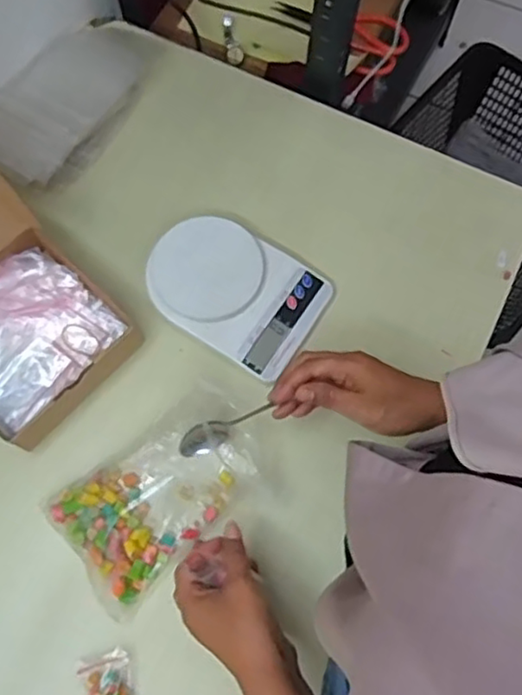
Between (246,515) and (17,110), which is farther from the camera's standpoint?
(17,110)

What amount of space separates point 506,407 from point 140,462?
1.358 ft

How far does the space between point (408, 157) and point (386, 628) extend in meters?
0.60

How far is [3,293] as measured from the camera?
64.8 cm

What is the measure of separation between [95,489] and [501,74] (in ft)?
3.94

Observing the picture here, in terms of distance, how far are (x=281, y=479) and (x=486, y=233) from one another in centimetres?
37.6

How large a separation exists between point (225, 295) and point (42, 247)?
0.19m

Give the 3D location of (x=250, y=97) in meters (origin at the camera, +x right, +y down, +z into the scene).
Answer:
(-0.014, -0.306, 0.785)

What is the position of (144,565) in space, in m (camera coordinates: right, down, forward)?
(-0.108, 0.199, 0.613)

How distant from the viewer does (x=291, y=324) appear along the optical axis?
681mm

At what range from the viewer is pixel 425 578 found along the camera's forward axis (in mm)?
280

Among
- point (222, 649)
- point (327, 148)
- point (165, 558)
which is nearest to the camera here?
point (222, 649)

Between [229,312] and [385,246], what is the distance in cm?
24.3

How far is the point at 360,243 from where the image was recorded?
0.81 metres

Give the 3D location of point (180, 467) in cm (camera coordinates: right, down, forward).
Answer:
(-7.8, 11.3, 63.0)

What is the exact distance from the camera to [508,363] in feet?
1.11

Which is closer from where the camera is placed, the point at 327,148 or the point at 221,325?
the point at 221,325

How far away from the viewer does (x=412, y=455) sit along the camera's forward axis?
436mm

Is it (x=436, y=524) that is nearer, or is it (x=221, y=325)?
(x=436, y=524)

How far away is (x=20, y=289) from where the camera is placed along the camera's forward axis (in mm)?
649

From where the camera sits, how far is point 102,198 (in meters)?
0.79

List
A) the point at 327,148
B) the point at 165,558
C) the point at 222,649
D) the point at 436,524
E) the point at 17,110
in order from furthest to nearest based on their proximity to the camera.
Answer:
the point at 327,148 → the point at 17,110 → the point at 165,558 → the point at 222,649 → the point at 436,524

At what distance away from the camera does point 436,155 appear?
2.496 ft
